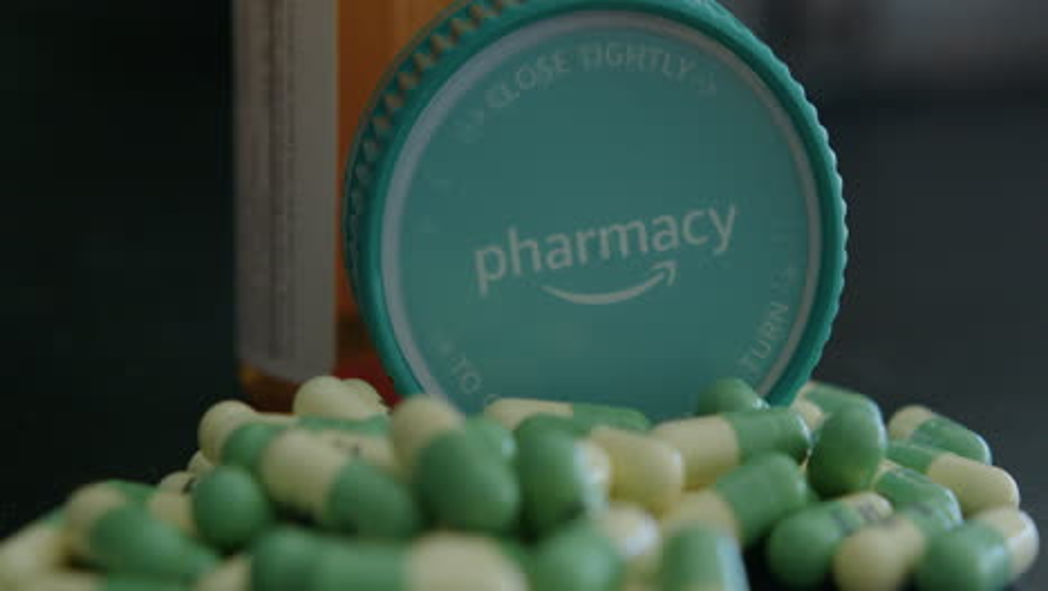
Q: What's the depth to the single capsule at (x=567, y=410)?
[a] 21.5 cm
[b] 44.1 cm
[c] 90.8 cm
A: [a] 21.5 cm
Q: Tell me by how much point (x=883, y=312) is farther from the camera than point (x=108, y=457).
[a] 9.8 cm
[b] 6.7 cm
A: [b] 6.7 cm
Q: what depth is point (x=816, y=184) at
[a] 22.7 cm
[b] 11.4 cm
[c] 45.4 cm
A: [a] 22.7 cm
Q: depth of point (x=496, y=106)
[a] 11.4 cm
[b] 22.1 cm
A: [b] 22.1 cm
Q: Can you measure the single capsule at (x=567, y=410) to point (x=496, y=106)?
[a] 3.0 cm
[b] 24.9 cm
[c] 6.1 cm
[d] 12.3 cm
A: [a] 3.0 cm
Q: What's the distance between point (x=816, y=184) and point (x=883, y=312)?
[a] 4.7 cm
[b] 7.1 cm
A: [b] 7.1 cm
